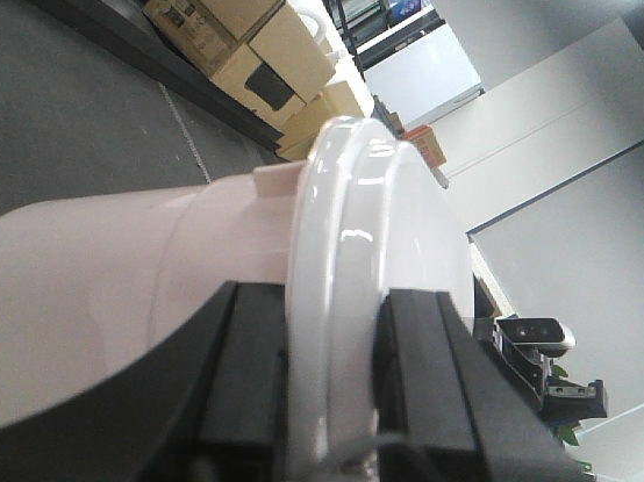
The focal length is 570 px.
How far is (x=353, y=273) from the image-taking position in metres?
0.105

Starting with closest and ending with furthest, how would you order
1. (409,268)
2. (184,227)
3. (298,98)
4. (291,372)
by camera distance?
(291,372) → (409,268) → (184,227) → (298,98)

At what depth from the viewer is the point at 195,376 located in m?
0.080

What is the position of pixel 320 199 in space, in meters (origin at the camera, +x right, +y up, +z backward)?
(0.000, 0.008, -0.111)

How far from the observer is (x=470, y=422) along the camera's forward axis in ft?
0.247

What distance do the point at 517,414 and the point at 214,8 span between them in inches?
51.60

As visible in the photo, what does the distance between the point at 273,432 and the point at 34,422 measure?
0.094 feet

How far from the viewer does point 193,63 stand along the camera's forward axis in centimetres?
131.2

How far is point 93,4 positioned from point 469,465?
3.605ft

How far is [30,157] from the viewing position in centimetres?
69.1

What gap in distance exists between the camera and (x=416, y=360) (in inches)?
3.48

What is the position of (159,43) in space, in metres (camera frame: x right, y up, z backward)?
(-0.339, 0.414, -1.180)

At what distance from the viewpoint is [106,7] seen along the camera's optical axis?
1008 millimetres

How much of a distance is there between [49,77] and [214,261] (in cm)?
84.0

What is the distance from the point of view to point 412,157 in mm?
140

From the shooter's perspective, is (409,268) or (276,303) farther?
(409,268)

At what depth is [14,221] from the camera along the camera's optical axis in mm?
183

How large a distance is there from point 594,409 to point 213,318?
38.8 centimetres

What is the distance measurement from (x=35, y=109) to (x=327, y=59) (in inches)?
40.49

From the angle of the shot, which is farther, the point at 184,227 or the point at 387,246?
the point at 184,227

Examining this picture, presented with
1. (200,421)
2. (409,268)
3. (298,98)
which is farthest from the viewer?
(298,98)

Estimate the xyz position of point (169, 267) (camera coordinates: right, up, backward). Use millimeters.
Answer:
(-38, -7, -144)

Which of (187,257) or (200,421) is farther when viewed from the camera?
(187,257)
